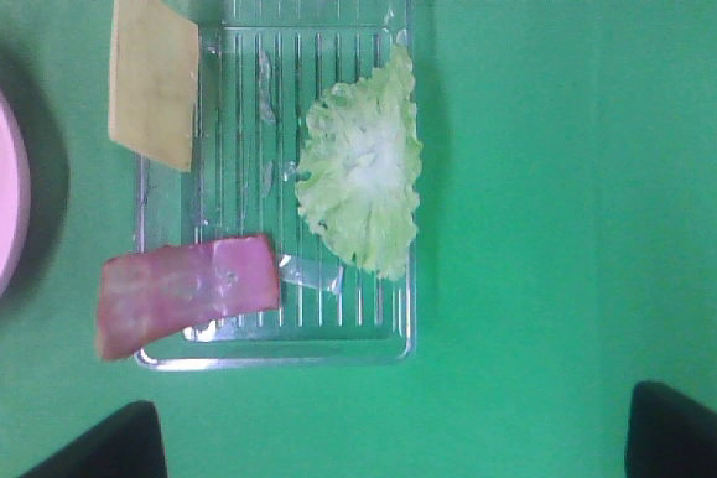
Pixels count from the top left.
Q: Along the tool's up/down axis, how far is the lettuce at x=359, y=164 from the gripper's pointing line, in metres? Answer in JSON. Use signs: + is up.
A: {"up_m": 0.007}
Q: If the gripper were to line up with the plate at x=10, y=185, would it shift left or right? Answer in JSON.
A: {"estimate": "left"}
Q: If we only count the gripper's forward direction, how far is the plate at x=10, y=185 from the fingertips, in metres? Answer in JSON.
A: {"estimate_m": 0.221}
